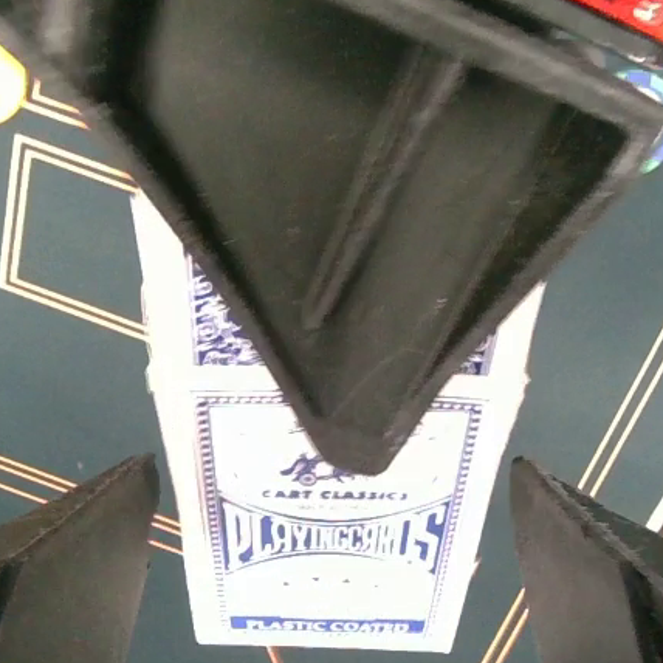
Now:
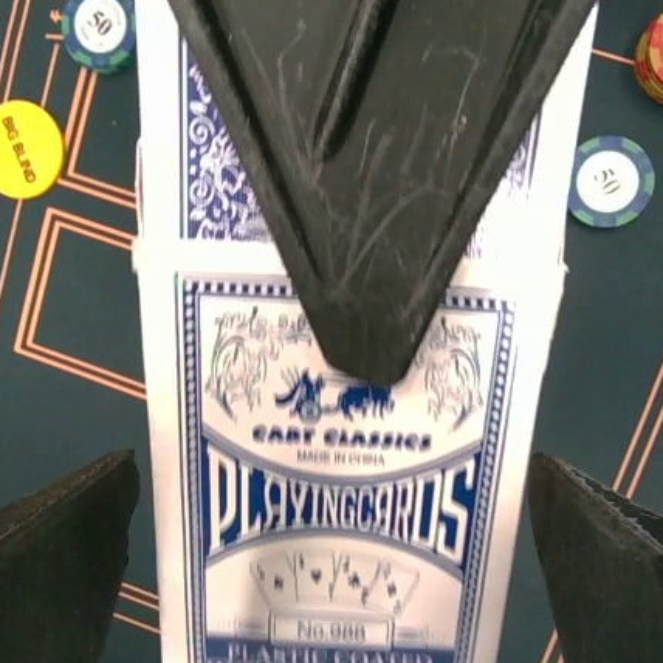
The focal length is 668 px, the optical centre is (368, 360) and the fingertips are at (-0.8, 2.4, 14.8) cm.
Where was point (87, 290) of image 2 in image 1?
[69, 224]
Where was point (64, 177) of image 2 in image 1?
[30, 100]
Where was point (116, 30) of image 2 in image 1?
out of view
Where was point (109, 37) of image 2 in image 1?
out of view
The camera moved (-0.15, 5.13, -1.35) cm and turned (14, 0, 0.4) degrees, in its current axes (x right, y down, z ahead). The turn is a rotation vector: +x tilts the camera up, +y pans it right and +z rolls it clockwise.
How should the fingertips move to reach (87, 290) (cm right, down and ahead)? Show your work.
In image 1: (69, 224)
Lens distortion: small
Corrected for the turn = (69, 224) rotated by (-14, 0, -0.4) degrees = (74, 391)
Disparity in y = 391 - 290 = 101 px
Pixels from centre = 391 - 360 = 31 px
Depth = (focal length * move down - pixels from centre * move ahead) / disparity = (668 * 5.13 - 31 * (-1.35)) / 101 = (3426.84 - (-41.85)) / 101 = 3468.69 / 101 = 34.3 cm
Right of the camera = (x - centre x) * depth / focal length = (87 - 368) * 34.3 / 668 = -14.4 cm
Down from the camera = (y - centre y) * depth / focal length = (290 - 360) * 34.3 / 668 = -3.6 cm
From the fingertips = (right, down, depth) - fingertips = (-14.4, -3.6, 34.3) - (-0.8, 2.4, 14.8) = (-13.6, -6.0, 19.5) cm
Between the fingers? no
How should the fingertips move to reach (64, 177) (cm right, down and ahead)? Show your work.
In image 1: (30, 100)
Lens distortion: small
Corrected for the turn = (30, 100) rotated by (-14, 0, -0.4) degrees = (49, 277)
Disparity in y = 277 - 177 = 100 px
Pixels from centre = 277 - 360 = -83 px
Depth = (focal length * move down - pixels from centre * move ahead) / disparity = (668 * 5.13 - (-83) * (-1.35)) / 100 = (3426.84 - 112.05) / 100 = 3314.79 / 100 = 33.1 cm
Right of the camera: about -15.3 cm
Down from the camera: about -9.2 cm
From the fingertips = (right, down, depth) - fingertips = (-15.3, -9.2, 33.1) - (-0.8, 2.4, 14.8) = (-14.5, -11.6, 18.3) cm
Between the fingers? no
